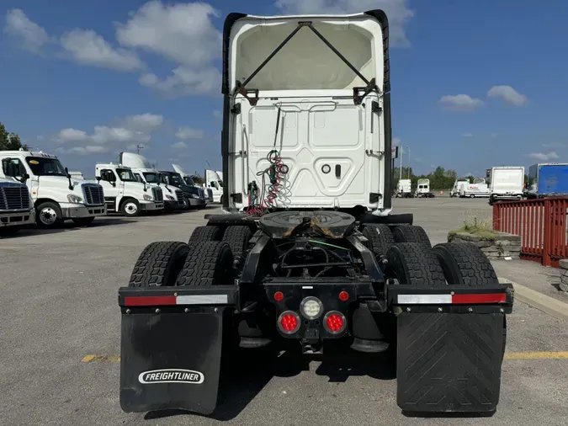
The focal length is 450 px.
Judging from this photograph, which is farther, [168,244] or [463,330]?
[168,244]

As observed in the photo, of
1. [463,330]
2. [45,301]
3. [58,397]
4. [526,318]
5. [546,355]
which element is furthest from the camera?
[45,301]

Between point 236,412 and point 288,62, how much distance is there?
4.69 m

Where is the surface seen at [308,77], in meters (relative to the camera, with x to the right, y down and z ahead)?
(0.35, -1.91, 6.45)

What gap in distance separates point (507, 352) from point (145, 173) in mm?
24098

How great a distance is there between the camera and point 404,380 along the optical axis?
2.90 m

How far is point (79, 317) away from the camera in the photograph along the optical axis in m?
5.43

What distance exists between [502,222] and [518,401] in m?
7.64

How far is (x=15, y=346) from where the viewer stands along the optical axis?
4.50 metres

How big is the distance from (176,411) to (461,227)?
8.50 m

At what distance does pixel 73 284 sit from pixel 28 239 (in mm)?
7675

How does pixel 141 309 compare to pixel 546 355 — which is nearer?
pixel 141 309

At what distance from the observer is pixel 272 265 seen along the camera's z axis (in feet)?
12.9

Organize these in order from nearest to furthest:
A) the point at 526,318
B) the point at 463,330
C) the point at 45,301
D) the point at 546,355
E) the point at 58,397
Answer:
the point at 463,330 < the point at 58,397 < the point at 546,355 < the point at 526,318 < the point at 45,301

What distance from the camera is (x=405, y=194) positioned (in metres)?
65.6

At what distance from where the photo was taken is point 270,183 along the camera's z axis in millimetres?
5898

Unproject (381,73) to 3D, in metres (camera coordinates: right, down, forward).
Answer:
(1.21, -1.73, 5.64)

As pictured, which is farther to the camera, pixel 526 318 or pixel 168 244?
pixel 526 318

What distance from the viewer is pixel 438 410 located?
113 inches

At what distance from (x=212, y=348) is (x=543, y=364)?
2901mm

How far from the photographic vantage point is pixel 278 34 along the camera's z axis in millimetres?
5961

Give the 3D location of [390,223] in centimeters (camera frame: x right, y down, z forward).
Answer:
(133, 13, 571)

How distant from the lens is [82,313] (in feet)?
18.4
